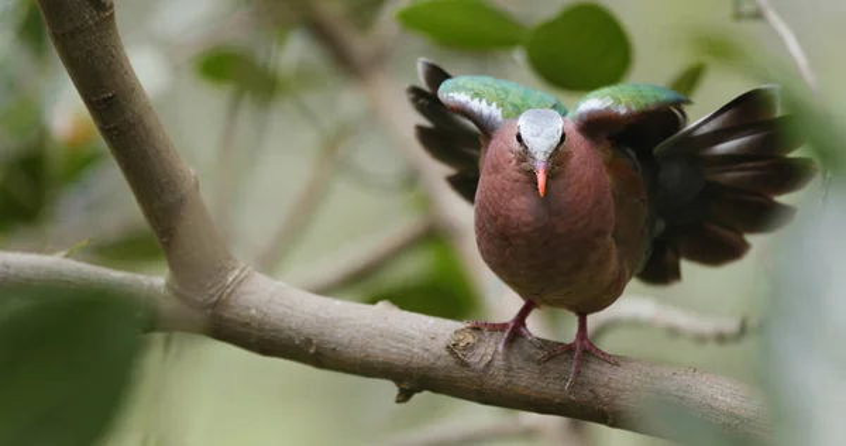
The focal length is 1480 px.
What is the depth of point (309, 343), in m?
0.679
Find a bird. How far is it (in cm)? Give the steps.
Location: (604, 185)
Edges: (446, 179), (801, 188)
Span in the image = sqrt((801 - 446)^2 + (188 - 179)^2) = 355 px
Physical span ≈ 17.0 cm
Depth = focal length * physical span / span in the image = 1480 * 17.0 / 355 = 70.9 cm
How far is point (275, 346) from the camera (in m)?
0.685
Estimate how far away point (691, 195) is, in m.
0.776
